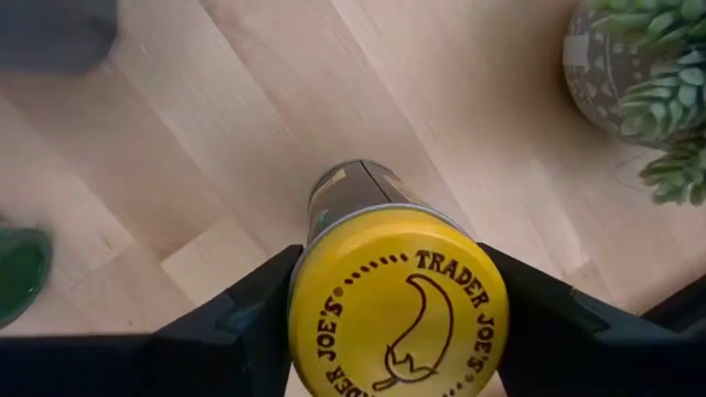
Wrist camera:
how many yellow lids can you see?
just one
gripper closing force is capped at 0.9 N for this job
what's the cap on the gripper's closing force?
the closing force is capped at 0.9 N.
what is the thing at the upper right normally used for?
it's a potted plant, so it's normally used as decoration.
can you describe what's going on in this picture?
a dark gripper is holding a container with a round yellow lid over a light wooden surface. there's a potted green plant at the upper right, a dark grey object in the upper left corner and something green at the left edge.
